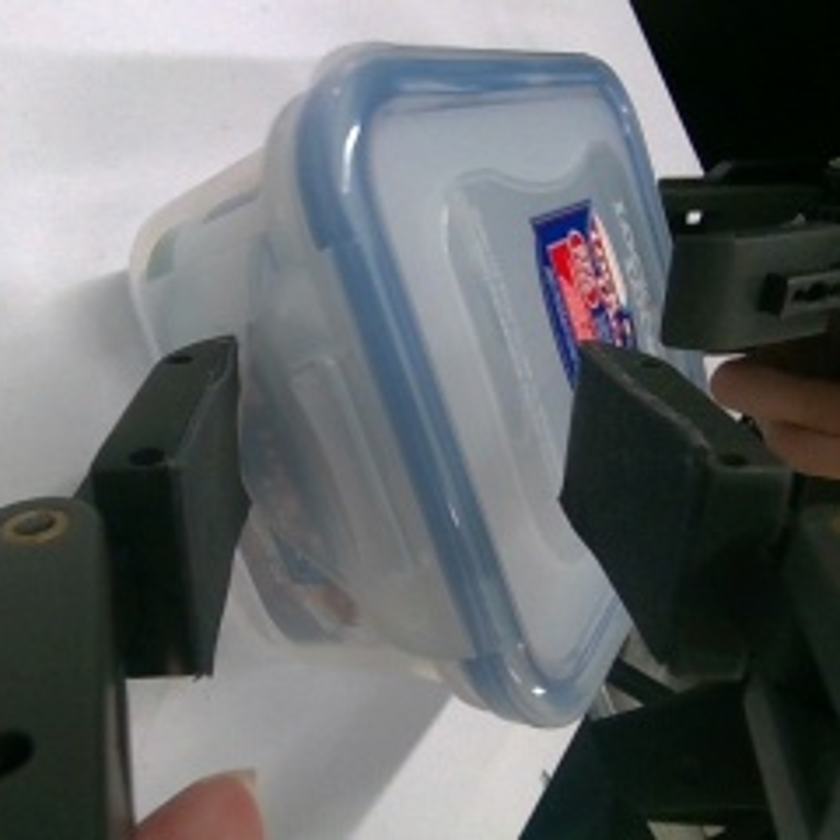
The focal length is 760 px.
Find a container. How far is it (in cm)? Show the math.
Position in the image: (432, 239)
Edge pixels: (342, 54), (525, 722)
Apparent size = sqrt((525 - 342)^2 + (722 - 54)^2) = 693 px
Real size ≈ 9.4 cm
Depth = focal length * real size / apparent size = 760 * 9.4 / 693 = 10.3 cm
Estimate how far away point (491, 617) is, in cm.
10.7
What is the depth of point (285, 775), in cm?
12.5
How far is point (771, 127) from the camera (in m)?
0.557
